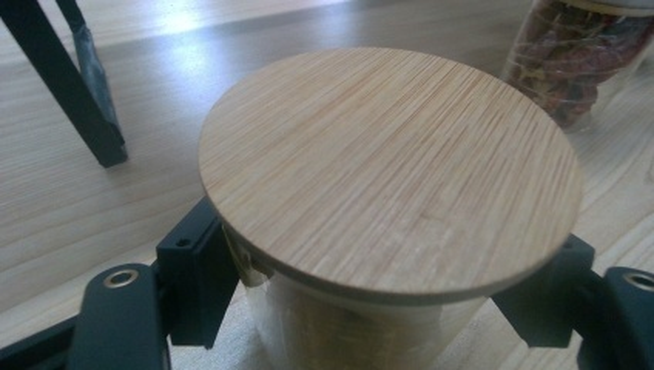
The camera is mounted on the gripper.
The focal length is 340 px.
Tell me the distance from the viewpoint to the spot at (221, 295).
About 7.7 cm from the camera.
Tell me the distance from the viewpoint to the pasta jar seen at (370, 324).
About 5.4 cm from the camera.
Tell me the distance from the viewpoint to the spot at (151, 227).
About 15.2 cm from the camera.
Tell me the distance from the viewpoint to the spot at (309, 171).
About 5.4 cm from the camera.
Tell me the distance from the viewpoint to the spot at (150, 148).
About 18.9 cm from the camera.
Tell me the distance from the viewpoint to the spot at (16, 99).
About 22.0 cm from the camera.
